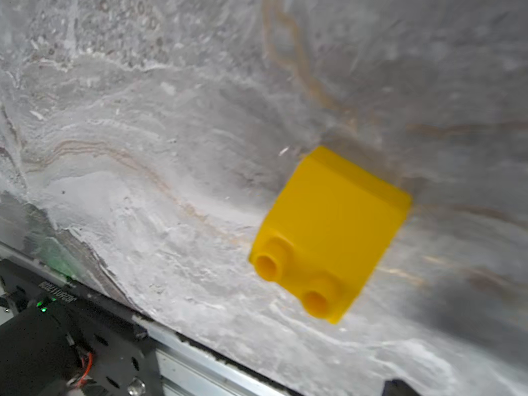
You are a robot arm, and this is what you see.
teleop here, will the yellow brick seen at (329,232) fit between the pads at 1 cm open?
No
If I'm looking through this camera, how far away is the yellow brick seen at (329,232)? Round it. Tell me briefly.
It's roughly 9 cm from the lens.
